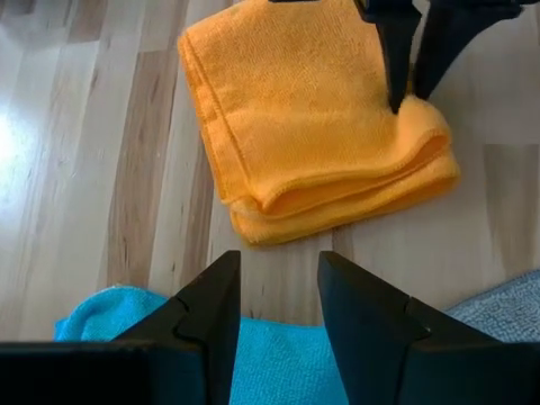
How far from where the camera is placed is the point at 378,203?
22.5 cm

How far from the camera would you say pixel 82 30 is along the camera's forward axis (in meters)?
0.341

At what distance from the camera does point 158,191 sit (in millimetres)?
280

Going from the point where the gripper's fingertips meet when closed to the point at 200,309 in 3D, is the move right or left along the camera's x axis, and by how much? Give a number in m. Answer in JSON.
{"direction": "left", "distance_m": 0.018}

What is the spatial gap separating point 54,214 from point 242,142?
7.10 inches

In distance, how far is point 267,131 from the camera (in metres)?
0.232

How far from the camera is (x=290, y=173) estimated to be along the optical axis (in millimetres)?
220

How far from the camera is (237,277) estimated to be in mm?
92

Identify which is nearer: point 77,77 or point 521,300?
point 521,300

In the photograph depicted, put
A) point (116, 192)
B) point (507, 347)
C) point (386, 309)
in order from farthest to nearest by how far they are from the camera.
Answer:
point (116, 192) → point (386, 309) → point (507, 347)

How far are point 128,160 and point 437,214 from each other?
232 millimetres

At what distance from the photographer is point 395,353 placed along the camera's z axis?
63 millimetres

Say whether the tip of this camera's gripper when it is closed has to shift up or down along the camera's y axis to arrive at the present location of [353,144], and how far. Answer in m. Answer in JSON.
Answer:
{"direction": "up", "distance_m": 0.055}

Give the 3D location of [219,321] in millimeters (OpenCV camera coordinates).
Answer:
(-9, 22, 68)

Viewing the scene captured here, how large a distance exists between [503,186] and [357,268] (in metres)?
0.186

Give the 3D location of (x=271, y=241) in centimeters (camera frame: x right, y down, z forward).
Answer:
(0.1, 2.6, 24.1)

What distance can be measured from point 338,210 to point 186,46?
0.162 metres

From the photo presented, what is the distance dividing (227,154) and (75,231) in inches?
5.89

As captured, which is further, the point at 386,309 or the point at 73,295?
the point at 73,295

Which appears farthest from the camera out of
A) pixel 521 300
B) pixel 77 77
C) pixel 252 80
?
pixel 77 77

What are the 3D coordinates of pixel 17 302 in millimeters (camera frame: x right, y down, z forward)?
(-204, 80, 281)

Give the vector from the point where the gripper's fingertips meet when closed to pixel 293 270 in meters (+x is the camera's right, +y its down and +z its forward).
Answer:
(0.010, 0.025, 0.134)

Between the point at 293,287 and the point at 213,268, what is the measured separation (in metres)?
0.158

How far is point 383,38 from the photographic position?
19.7 cm

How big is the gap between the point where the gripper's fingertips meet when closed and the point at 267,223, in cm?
12.0

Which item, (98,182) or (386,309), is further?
(98,182)

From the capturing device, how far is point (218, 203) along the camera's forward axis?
26.7 centimetres
